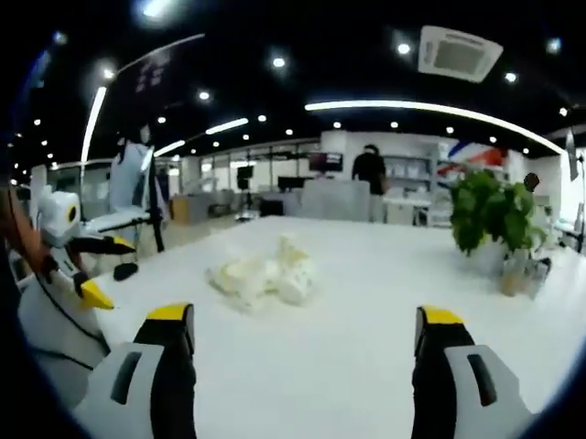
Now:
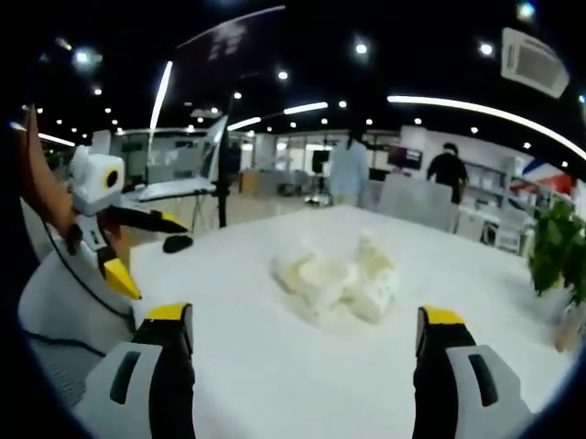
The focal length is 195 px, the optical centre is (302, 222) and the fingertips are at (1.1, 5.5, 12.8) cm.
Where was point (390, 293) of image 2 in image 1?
[307, 277]
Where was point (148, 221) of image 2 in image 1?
[103, 247]
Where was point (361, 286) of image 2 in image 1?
[282, 277]
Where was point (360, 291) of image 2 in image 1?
[282, 281]
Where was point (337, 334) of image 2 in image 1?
[268, 318]
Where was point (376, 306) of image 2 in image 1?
[297, 291]
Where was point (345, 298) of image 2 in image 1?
[272, 289]
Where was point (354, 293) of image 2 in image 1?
[278, 283]
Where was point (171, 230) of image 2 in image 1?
[123, 252]
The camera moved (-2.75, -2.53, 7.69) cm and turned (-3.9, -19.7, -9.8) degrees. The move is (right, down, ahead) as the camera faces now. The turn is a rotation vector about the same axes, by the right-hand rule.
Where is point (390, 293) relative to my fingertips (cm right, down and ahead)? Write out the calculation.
Match in image 1: (307, 277)
Lens distortion: too large to triangulate
Depth ≈ 27.9 cm
Right of the camera ≈ 14.4 cm
Down from the camera ≈ 11.5 cm
Offset = (right, down, depth) - fingertips = (14.4, 11.5, 27.9) - (1.1, 5.5, 12.8) = (13.3, 6.0, 15.1) cm
Would the fingertips close on that exact spot? no
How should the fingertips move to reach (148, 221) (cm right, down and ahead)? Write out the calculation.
Match in image 1: (103, 247)
Lens distortion: too large to triangulate
Depth ≈ 22.3 cm
Right of the camera ≈ -22.9 cm
Down from the camera ≈ -0.1 cm
Offset = (right, down, depth) - fingertips = (-22.9, -0.1, 22.3) - (1.1, 5.5, 12.8) = (-24.0, -5.6, 9.5) cm
Would the fingertips close on that exact spot? no
